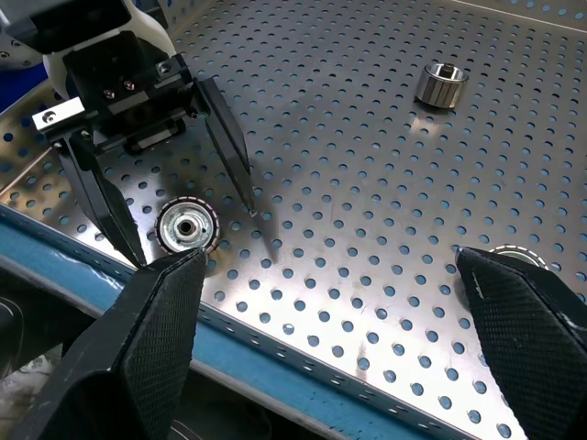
Compared to the spot at (103, 46), how much farther from the lens is the spot at (396, 96)?
Approx. 125 mm.
I'm trying to tell which is farther from the camera, the spot at (264, 274) or the spot at (390, 135).
The spot at (390, 135).
Which one's nearer, the spot at (72, 349) or the spot at (400, 242)?
The spot at (72, 349).
